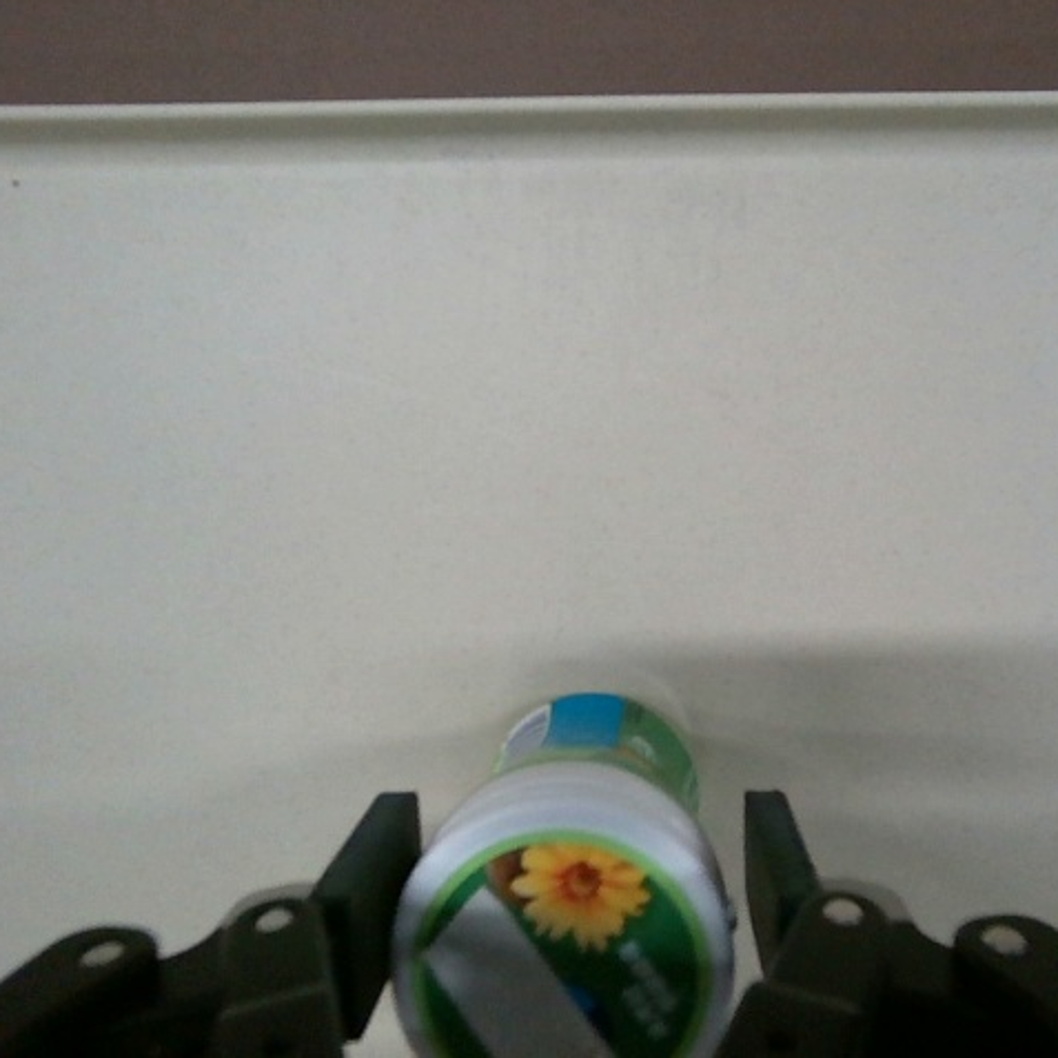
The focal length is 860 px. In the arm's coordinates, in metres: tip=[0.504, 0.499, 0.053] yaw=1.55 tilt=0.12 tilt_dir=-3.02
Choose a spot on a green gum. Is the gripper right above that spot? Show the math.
Green gum: pixel (571, 926)
Spot straight below the gripper: (584, 820)
Offset right in the image ≈ 0.000 m
Offset up in the image ≈ -0.007 m
Image right, in the arm's axes = (cos(yaw), sin(yaw)) = (cos(1.55), sin(1.55)) = (0.021, 1.000)
Image up, in the arm's axes = (-sin(yaw), cos(yaw)) = (-1.000, 0.021)
Move = offset right × image right + offset up × image up = 0.000 × (0.021, 1.000) + (-0.007) × (-1.000, 0.021) = (0.007, 0.000) m
Target = tip + move = (0.504, 0.499) + (0.007, 0.000) = (0.511, 0.499) m
Distance to move = √(0.007² + 0.000²) = 0.007 m
Lined up (within 0.02 m)? 0.007 < 0.02, so yes
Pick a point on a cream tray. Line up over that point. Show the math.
Cream tray: pixel (584, 327)
Spot straight below the gripper: (584, 820)
Offset right in the image ≈ -0.002 m
Offset up in the image ≈ 0.103 m
Image right, in the arm's axes = (cos(yaw), sin(yaw)) = (cos(1.55), sin(1.55)) = (0.021, 1.000)
Image up, in the arm's axes = (-sin(yaw), cos(yaw)) = (-1.000, 0.021)
Move = offset right × image right + offset up × image up = -0.002 × (0.021, 1.000) + 0.103 × (-1.000, 0.021) = (-0.103, 0.000) m
Target = tip + move = (0.504, 0.499) + (-0.103, 0.000) = (0.401, 0.499) m
Distance to move = √((-0.103)² + 0.000²) = 0.103 m
Lined up before the move (within 0.02 m)? 0.103 ≥ 0.02, so no
